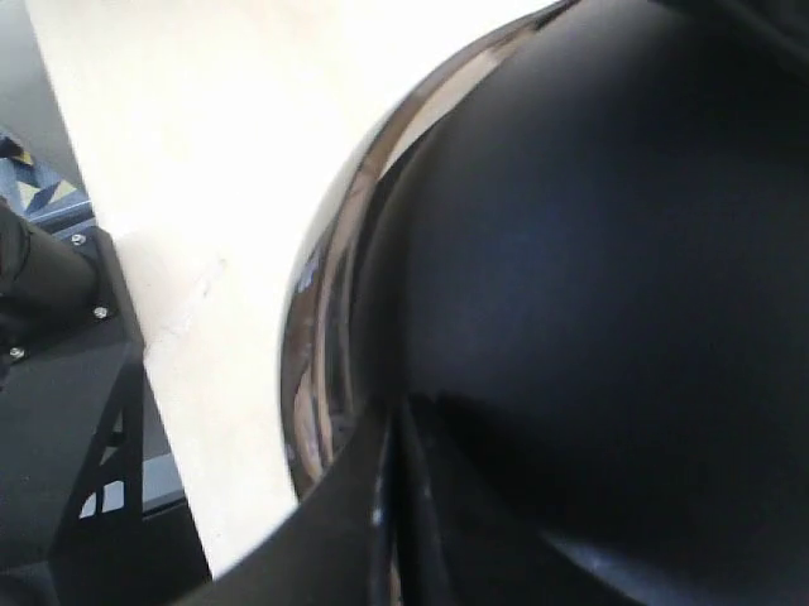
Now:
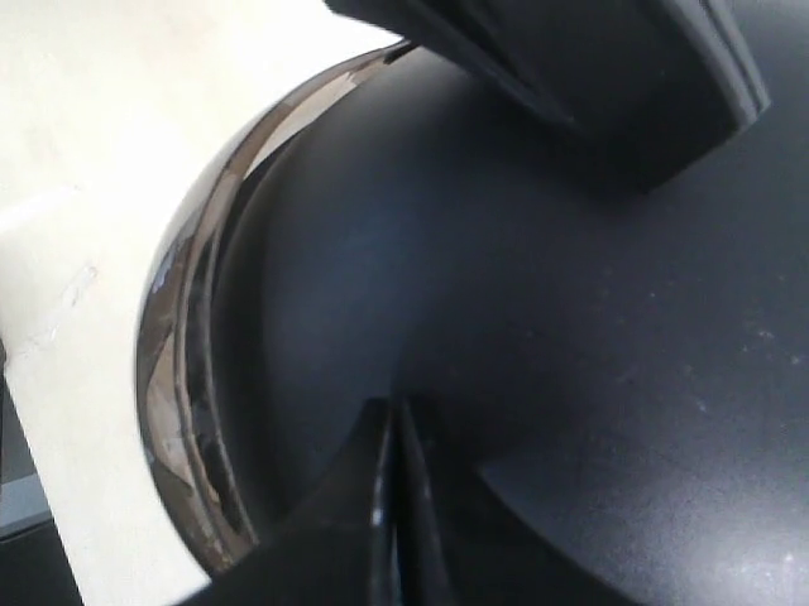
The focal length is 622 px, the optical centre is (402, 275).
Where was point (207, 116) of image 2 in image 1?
[328, 105]
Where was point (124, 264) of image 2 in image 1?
[251, 256]
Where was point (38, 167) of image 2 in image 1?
[172, 162]
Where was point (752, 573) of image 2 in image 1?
out of view
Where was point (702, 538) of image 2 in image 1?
out of view
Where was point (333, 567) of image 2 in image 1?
on the gripper
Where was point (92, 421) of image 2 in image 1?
[224, 410]
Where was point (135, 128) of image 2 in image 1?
[260, 120]
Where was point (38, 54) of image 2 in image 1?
[169, 52]
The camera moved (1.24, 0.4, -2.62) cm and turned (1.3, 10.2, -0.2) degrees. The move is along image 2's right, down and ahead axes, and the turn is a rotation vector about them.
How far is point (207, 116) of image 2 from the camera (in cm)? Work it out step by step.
Match in image 1: (328, 105)
Lens distortion: small
Without the rotation = (328, 105) rotated by (-1.3, -10.2, 0.2) degrees = (213, 113)
Disparity in x = 213 - 207 = 6 px, too small to triangulate
Depth ≈ 56.6 cm
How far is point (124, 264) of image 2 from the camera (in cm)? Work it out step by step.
Match in image 1: (251, 256)
Lens distortion: small
Without the rotation = (251, 256) rotated by (-1.3, -10.2, 0.2) degrees = (127, 269)
Disparity in y = 269 - 264 = 5 px, too small to triangulate
Depth ≈ 50.7 cm
